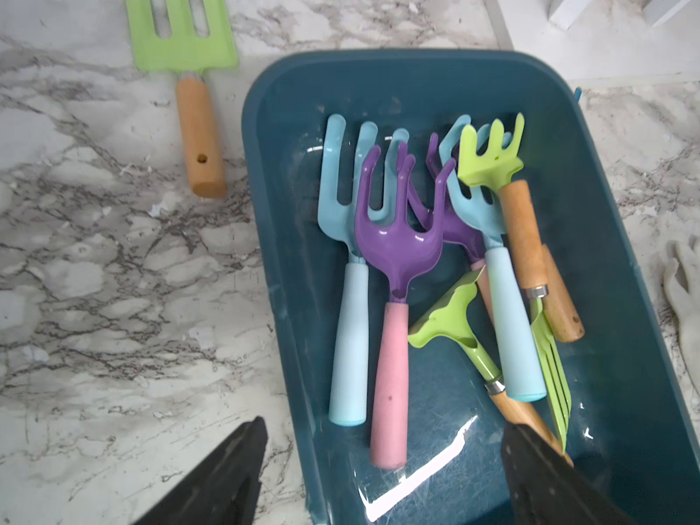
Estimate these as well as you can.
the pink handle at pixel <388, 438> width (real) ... 2.2 cm
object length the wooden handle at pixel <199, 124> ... 8.2 cm
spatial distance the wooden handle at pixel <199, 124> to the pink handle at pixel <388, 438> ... 23.3 cm
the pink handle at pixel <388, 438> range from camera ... 18.9 cm
